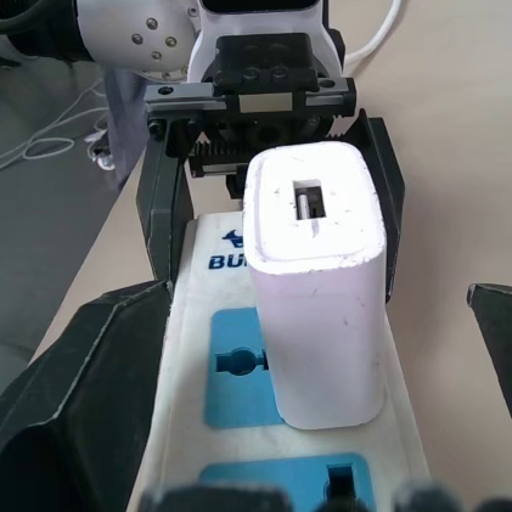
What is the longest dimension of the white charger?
About 6.4 cm
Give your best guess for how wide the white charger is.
About 2.5 cm
